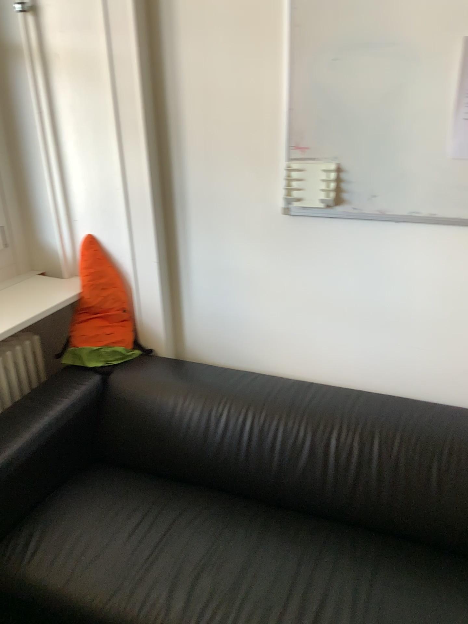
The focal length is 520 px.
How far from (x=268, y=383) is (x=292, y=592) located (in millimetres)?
735

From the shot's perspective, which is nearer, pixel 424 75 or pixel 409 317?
pixel 424 75

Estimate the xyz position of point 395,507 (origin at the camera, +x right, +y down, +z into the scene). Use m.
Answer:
(0.48, 0.59, 1.52)

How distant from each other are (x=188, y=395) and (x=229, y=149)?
0.84 meters

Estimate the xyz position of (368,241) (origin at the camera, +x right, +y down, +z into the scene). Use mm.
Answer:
(418, -198, 1600)

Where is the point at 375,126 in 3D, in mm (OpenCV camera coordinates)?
(401, -502, 1454)

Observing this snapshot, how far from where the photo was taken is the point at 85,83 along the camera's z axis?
1.77m

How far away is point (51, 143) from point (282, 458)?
140cm

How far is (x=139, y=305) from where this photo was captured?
79.5 inches

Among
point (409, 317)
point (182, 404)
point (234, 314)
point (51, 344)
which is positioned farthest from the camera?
point (51, 344)

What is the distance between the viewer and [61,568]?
1.39 m

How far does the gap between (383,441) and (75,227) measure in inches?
53.9

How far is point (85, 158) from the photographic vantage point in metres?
1.90

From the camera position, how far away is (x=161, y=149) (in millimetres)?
1781

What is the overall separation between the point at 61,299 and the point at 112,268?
0.22m

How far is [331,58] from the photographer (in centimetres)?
144

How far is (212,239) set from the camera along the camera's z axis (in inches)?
71.9

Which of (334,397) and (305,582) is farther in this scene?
(334,397)

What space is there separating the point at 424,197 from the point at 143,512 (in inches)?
49.6

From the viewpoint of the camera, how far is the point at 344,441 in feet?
5.18

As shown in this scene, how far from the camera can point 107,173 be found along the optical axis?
73.9 inches

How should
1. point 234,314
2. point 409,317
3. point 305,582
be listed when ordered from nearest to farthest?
point 305,582, point 409,317, point 234,314

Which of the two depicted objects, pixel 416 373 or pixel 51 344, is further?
pixel 51 344
